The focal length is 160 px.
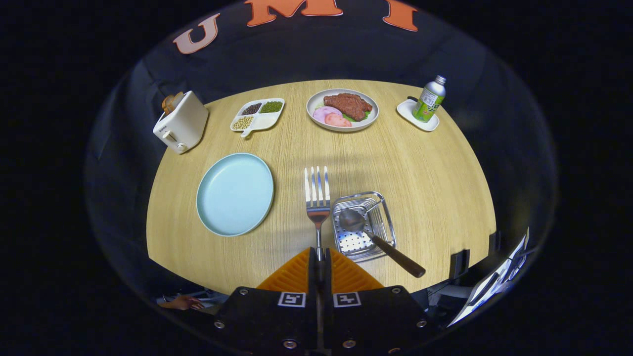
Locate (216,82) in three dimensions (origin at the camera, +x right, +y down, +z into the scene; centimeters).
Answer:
(-52.2, -58.6, 51.6)

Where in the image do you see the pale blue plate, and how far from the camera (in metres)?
[235,193], 0.332 metres

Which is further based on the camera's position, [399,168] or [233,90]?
[233,90]

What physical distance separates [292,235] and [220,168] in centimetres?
25.7

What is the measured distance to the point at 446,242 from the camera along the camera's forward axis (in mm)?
260

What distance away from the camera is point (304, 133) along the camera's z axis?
397 millimetres

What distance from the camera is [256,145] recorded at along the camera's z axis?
0.40 m

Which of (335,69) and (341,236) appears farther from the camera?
(335,69)

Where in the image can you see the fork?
(317, 194)

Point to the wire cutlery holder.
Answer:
(383,210)

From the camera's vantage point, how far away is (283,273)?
0.308 feet

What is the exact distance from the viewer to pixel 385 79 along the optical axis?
55.1cm

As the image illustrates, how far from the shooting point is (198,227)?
304 millimetres

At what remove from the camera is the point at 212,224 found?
29.1 centimetres

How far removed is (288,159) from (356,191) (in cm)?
17.5

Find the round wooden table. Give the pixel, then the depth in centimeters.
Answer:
(420, 167), 33.7 centimeters

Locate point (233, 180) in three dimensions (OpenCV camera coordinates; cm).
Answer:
(-20.5, -1.1, 34.3)

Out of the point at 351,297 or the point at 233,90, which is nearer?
the point at 351,297

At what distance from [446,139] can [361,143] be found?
290 millimetres

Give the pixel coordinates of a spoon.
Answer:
(376,236)

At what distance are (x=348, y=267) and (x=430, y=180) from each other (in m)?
0.34

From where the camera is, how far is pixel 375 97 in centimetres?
45.5

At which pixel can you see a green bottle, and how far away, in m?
(429, 100), 0.317 m
